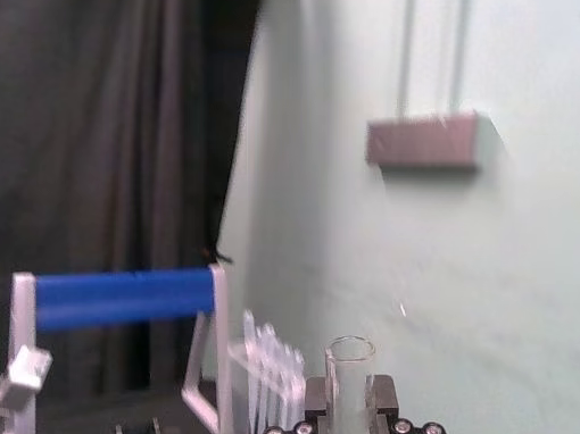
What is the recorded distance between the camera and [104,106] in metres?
1.248

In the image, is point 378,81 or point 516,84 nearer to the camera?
point 516,84

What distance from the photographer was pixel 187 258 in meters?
1.213

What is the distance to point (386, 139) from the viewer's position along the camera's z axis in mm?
1073

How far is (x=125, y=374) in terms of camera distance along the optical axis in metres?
1.221

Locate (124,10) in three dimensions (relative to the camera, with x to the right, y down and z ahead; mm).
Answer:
(-444, -556, 1254)

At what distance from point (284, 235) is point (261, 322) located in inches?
12.95

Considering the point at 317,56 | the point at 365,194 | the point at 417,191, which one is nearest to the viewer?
the point at 417,191

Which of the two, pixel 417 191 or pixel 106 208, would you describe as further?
pixel 106 208

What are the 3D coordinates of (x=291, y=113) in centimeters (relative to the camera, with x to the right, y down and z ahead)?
(0.8, -35.2, 153.5)

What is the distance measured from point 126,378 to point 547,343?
1.036 meters

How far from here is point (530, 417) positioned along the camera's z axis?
674 mm

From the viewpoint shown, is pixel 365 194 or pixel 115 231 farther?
pixel 115 231

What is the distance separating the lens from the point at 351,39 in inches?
49.89

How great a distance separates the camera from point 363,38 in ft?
4.009

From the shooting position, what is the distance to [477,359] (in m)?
0.778

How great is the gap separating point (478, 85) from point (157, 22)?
0.870 m

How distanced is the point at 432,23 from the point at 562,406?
804 mm

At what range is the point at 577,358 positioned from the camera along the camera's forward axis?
623mm

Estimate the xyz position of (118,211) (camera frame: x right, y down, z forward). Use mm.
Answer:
(-464, -13, 1254)

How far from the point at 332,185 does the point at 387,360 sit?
514 mm

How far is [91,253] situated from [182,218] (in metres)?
0.285

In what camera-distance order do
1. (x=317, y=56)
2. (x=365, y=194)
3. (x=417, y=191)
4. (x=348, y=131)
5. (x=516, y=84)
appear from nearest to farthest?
(x=516, y=84), (x=417, y=191), (x=365, y=194), (x=348, y=131), (x=317, y=56)
